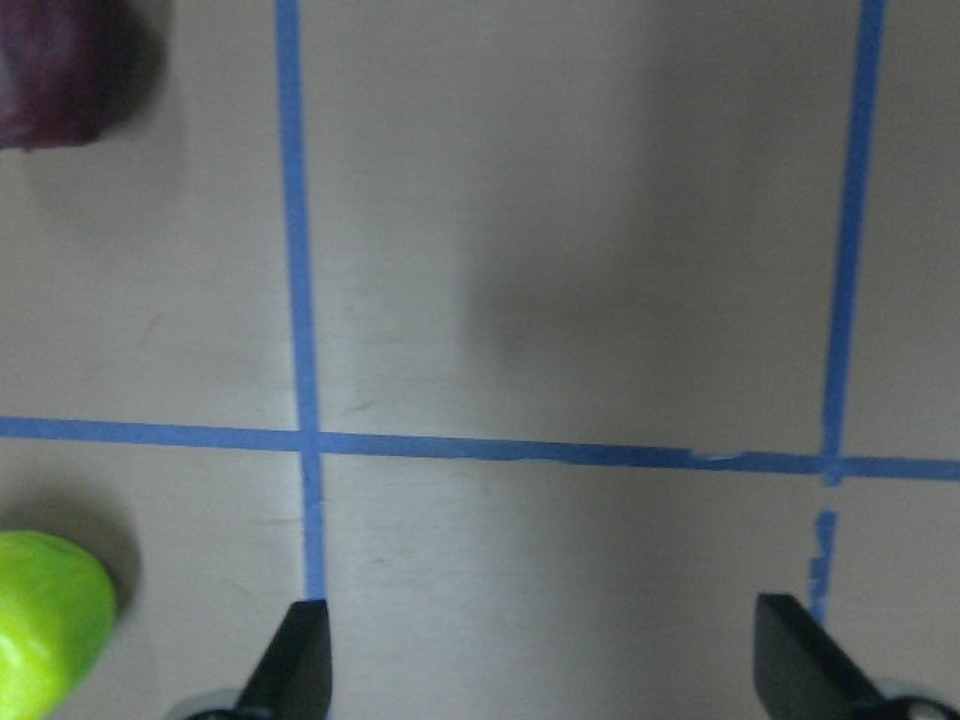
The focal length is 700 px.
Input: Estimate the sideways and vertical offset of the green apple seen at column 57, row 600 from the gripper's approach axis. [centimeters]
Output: It's 19.7 centimeters left and 6.0 centimeters down.
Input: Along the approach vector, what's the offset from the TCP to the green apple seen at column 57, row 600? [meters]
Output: About 0.131 meters.
